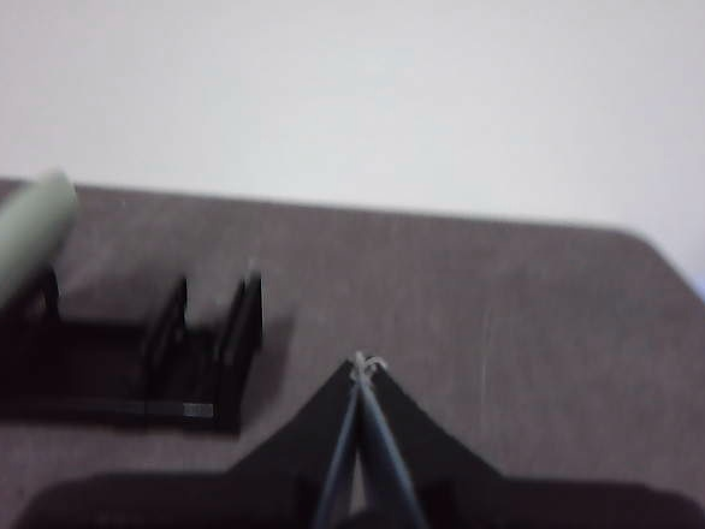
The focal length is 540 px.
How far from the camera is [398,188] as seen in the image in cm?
79.6

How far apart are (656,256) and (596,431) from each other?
383 millimetres

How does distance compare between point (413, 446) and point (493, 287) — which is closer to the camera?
point (413, 446)

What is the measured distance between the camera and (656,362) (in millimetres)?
523

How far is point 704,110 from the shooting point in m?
0.72

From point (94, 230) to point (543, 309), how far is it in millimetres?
545

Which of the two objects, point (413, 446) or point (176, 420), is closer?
point (413, 446)

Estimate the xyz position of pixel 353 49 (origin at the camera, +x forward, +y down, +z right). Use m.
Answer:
(0.708, -0.279, 0.001)

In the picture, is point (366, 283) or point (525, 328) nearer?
point (525, 328)

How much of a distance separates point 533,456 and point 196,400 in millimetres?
260

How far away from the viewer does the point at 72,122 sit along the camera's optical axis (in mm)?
767

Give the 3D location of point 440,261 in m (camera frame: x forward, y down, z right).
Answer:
(0.674, -0.004, 0.111)

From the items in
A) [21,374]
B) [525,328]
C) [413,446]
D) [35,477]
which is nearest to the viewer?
[413,446]

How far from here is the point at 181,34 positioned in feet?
2.32

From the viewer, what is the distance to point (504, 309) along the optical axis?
589 mm

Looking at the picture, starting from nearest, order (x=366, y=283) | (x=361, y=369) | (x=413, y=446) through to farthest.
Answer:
(x=413, y=446), (x=361, y=369), (x=366, y=283)

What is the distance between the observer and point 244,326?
420mm

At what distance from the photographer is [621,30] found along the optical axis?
68.4 centimetres

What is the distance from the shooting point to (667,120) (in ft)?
2.40

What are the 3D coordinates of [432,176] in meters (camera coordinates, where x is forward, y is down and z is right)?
(0.784, -0.129, 0.116)

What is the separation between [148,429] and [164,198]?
1.439ft

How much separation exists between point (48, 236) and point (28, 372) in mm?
132

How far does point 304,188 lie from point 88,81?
318 millimetres
